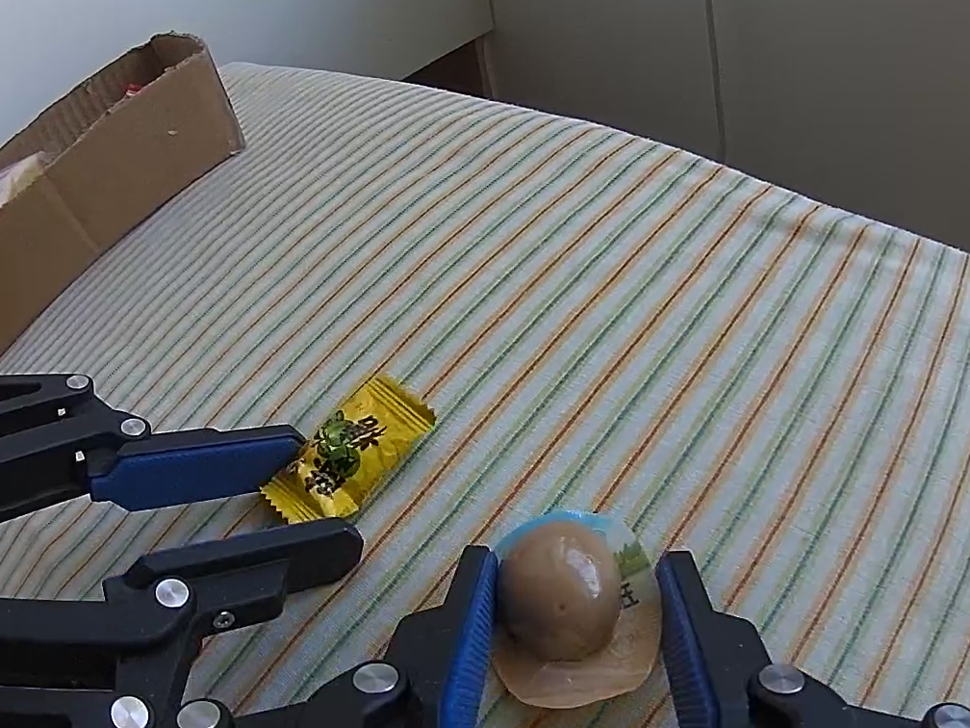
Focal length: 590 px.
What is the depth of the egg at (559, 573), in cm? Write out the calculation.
True size ≈ 2.8 cm
Endpoints: (559, 521), (559, 660)
Size in pixels = 660 - 521 = 139 px
Distance = focal length · true size / size in pixels = 590 · 2.8 / 139 = 11.9 cm
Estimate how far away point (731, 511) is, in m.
0.133
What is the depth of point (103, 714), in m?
0.064
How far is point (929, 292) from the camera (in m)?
0.162
